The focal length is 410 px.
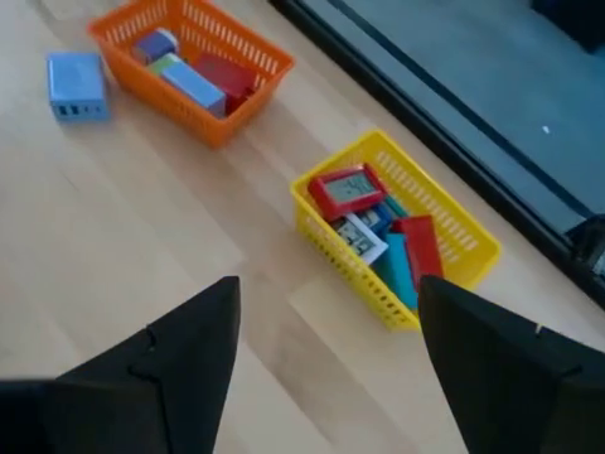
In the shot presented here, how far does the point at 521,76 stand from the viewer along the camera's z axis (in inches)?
80.77

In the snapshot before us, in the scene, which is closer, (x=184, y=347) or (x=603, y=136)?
(x=184, y=347)

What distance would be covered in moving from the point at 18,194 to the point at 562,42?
2783 mm

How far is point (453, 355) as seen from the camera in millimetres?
88

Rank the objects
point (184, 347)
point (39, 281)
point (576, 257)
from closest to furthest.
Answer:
point (184, 347), point (39, 281), point (576, 257)

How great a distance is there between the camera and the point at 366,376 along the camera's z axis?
1.057 ft

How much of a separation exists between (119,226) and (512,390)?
12.60 inches

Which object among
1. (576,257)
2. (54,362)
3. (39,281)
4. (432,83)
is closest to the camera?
(54,362)

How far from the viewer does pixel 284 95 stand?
0.439 m

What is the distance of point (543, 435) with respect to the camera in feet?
0.201

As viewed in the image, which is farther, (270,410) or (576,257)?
(576,257)

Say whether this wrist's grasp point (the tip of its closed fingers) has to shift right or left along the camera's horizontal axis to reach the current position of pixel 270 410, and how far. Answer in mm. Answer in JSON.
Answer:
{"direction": "left", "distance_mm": 32}

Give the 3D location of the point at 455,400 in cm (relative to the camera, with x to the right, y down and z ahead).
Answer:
(3.3, 3.7, 8.8)

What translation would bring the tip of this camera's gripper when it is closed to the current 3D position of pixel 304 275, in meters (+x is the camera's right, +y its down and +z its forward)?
(-0.007, 0.023, 0.240)

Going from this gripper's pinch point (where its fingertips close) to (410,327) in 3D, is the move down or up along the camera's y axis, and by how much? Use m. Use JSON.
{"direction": "down", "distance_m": 0.056}

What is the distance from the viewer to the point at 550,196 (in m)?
1.706

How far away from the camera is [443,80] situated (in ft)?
6.201

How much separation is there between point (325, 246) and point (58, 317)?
205mm

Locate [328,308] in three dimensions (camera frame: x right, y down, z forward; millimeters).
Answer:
(21, 67, 340)

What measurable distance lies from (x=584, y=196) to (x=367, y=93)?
5.609 ft

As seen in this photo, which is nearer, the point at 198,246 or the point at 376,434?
the point at 376,434

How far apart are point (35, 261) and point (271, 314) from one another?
0.597 ft

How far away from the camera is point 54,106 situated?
344 mm

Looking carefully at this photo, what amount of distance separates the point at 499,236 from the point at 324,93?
23.9 centimetres

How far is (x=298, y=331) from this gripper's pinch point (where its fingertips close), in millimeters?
226

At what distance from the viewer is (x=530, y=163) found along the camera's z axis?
1768mm

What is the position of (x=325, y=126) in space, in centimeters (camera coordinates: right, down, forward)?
(2.4, -10.6, 43.2)
